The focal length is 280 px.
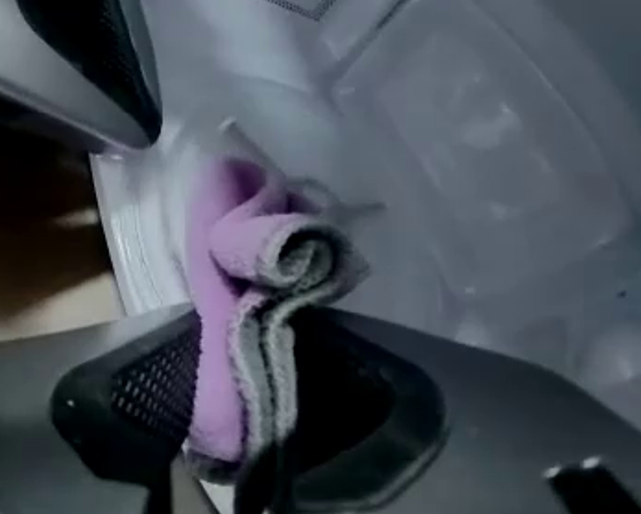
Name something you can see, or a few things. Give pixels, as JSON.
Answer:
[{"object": "purple cloth", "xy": [241, 252]}]

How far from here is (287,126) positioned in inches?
8.83

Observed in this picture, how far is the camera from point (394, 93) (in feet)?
0.862

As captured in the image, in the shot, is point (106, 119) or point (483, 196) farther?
point (483, 196)

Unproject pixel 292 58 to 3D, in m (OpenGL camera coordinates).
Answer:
(-0.021, 0.191, -0.225)

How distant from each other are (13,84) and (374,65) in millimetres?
308

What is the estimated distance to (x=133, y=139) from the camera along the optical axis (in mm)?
91

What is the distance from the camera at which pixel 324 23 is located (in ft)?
0.685

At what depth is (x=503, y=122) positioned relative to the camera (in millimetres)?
217

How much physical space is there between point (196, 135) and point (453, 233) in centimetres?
25.5

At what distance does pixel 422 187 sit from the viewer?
285mm

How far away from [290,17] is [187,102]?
12.6cm

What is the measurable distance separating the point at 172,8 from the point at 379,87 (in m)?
0.225

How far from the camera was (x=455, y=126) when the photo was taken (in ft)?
0.801

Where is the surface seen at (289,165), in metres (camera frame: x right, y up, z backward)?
(-0.024, 0.071, -0.212)

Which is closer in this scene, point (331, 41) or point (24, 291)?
point (24, 291)

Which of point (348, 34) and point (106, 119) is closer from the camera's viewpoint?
point (106, 119)

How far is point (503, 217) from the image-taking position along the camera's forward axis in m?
0.249
